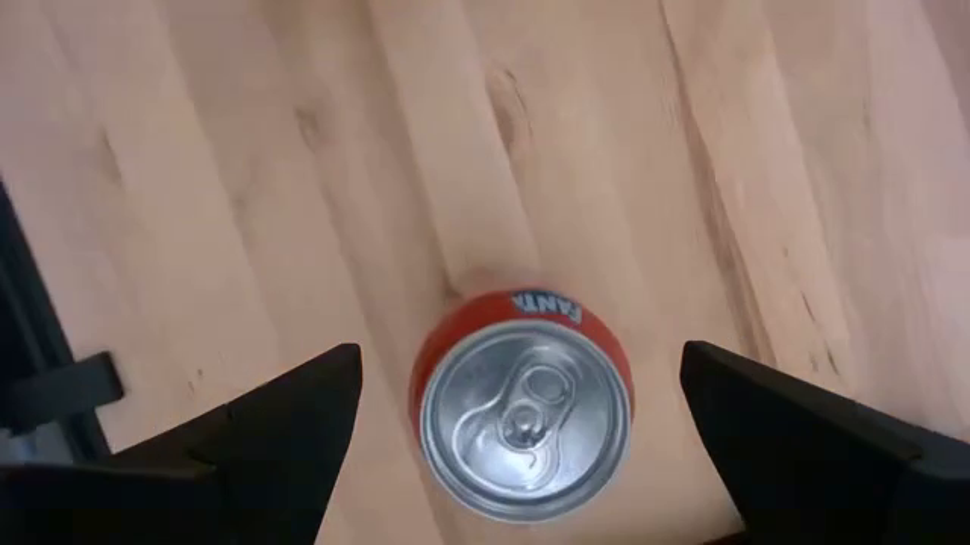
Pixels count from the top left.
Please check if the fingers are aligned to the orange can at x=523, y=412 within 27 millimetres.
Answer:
Yes.
